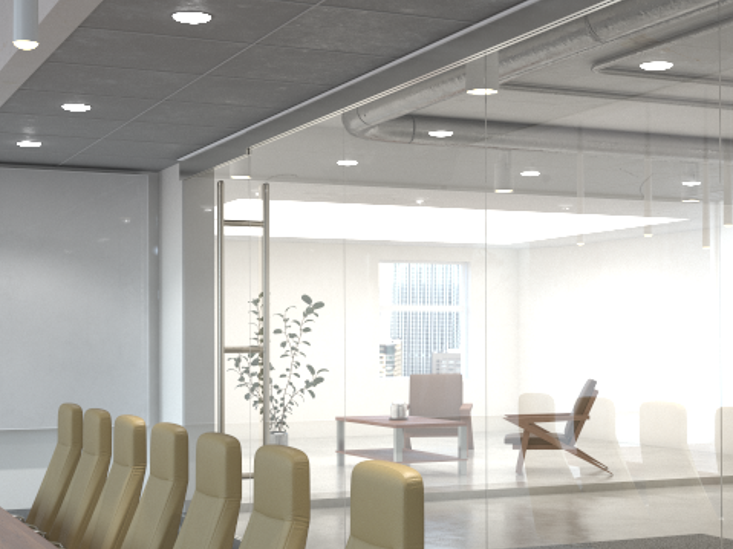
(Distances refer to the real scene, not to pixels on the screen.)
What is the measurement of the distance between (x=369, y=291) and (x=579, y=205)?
2535 mm

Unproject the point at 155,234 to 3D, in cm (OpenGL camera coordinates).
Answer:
(-211, 39, -1373)

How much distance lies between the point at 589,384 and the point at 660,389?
557 millimetres

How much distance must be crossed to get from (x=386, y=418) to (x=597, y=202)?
2.66 m

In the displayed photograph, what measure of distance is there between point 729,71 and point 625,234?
95cm

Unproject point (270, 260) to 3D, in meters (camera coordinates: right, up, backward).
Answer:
(-0.74, 0.10, -10.49)

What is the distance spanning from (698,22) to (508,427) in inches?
94.2

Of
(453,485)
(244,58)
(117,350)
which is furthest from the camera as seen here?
(117,350)

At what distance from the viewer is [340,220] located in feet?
30.1

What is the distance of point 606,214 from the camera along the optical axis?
20.3 ft

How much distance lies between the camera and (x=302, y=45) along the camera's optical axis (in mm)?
7891

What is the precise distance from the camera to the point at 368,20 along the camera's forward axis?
729 cm

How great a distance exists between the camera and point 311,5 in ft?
22.9

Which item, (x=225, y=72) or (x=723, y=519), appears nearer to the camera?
(x=723, y=519)

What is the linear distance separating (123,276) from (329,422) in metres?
4.70

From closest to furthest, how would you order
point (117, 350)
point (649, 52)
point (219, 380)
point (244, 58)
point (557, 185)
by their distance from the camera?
point (649, 52), point (557, 185), point (244, 58), point (219, 380), point (117, 350)

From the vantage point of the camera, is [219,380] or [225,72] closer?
[225,72]

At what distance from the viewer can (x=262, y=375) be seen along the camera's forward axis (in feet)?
34.8

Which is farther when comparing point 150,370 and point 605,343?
point 150,370

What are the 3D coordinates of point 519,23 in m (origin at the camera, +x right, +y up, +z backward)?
(0.78, 1.27, -6.92)

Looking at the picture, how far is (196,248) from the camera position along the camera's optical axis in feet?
40.5

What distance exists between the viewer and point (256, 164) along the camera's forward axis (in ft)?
35.5

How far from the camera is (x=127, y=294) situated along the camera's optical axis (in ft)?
43.9
